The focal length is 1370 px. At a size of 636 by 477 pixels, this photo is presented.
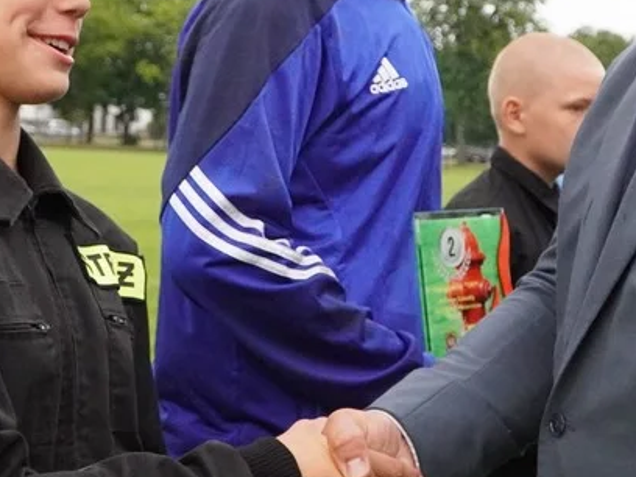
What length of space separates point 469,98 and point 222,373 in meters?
72.8

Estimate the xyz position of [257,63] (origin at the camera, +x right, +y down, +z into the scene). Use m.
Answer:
(-0.14, -0.42, 3.25)

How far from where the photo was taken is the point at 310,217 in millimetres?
3350

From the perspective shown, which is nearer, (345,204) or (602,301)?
(602,301)

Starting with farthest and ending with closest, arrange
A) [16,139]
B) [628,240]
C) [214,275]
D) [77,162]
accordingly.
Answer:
[77,162] > [214,275] > [16,139] > [628,240]

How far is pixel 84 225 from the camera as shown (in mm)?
2717

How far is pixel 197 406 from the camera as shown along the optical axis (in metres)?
3.43

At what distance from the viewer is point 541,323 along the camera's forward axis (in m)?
2.95

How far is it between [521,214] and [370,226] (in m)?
1.55

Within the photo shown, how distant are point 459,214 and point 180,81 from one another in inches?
32.4

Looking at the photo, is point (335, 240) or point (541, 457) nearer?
point (541, 457)

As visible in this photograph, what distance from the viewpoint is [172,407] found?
3.48 m

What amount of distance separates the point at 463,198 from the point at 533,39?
2.97 feet

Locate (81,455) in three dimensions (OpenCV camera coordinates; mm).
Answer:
(-412, 380, 2423)

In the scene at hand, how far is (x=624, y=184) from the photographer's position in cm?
234

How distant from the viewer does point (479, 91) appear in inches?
2970

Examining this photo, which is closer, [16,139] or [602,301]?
[602,301]

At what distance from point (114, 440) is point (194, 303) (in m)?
0.86

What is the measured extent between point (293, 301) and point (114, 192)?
30.3 metres

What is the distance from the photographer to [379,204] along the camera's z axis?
137 inches

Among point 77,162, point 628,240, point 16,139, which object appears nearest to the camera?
point 628,240

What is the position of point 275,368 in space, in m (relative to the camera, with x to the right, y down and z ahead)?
(-0.10, 0.31, 3.26)

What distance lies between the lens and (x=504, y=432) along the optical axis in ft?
9.64
